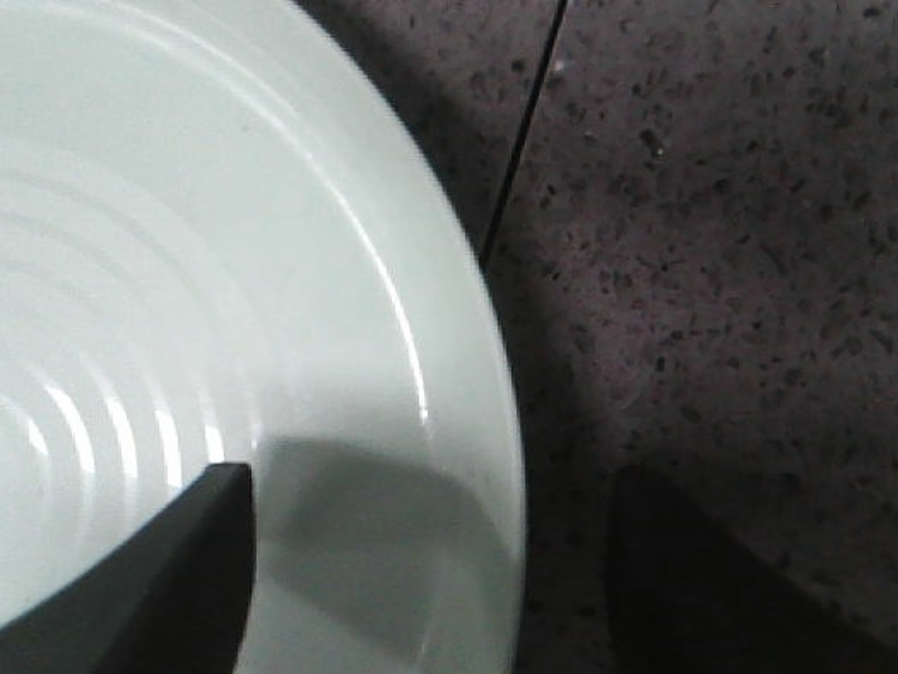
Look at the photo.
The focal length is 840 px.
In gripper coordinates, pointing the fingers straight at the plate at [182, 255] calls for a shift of 42 mm to the left and 30 mm up.
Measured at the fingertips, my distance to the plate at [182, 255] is 62 mm.
